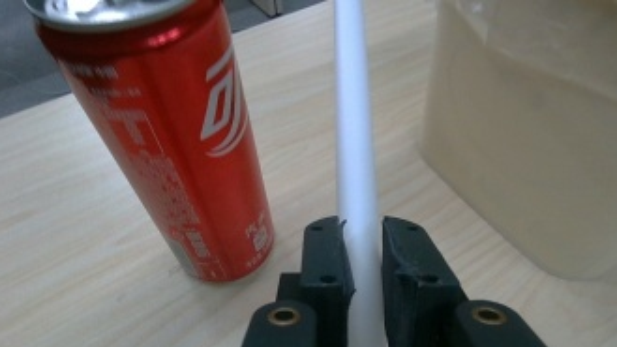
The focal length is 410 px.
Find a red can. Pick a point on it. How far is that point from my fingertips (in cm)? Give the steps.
Where the fingertips would meet: pixel (364, 252), depth ~ 11.4 cm
Red can: pixel (143, 51), depth ~ 11.3 cm
Forward = object depth - fingertip depth = 11.3 - 11.4 = -0.1 cm
Right of the fingertips ~ -6.2 cm
Down from the fingertips ~ -5.6 cm
Distance = sqrt(forward**2 + right**2 + down**2) = sqrt((-0.1)**2 + (-6.2)**2 + (-5.6)**2) = 8.4 cm
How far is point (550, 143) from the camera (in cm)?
17.8
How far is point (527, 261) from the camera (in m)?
0.229
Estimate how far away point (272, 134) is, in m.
0.292
